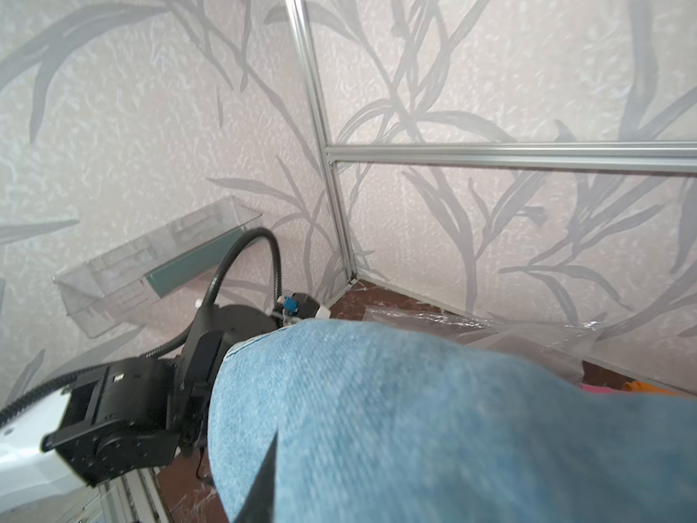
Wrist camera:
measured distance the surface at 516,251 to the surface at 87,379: 713 millimeters
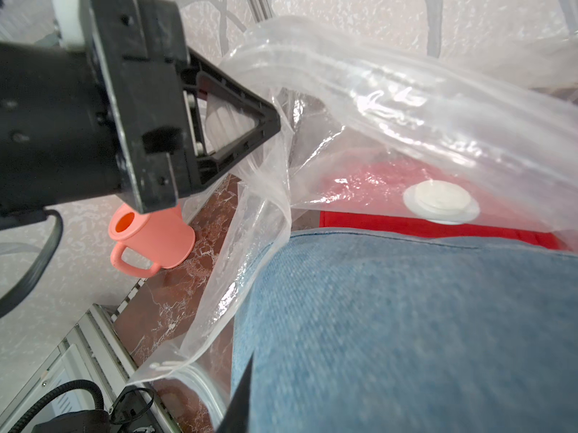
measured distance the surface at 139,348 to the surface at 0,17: 489 millimeters
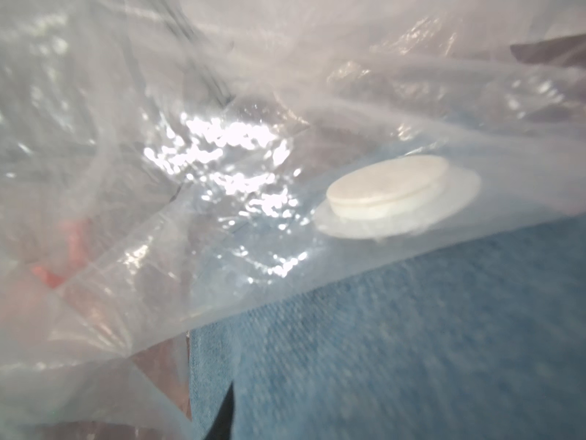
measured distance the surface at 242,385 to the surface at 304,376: 19 millimeters
